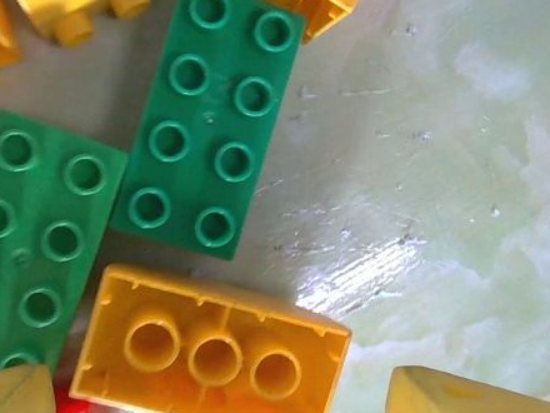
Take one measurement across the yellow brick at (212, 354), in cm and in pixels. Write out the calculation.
Actual span ≈ 6.4 cm
Edge pixels: (89, 328), (338, 382)
Span in the image = √((338 − 89)² + (382 − 328)²) = 255 px
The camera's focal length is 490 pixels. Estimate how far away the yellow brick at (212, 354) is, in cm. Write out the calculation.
Depth = focal length × actual span ÷ span in the image = 490 × 6.4 ÷ 255 = 12.3 cm
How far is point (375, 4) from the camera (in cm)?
14.3
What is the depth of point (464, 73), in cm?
14.8
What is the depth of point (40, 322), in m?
0.113
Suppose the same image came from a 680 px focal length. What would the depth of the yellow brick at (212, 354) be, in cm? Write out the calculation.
Depth = focal length × actual span ÷ span in the image = 680 × 6.4 ÷ 255 = 17.1 cm
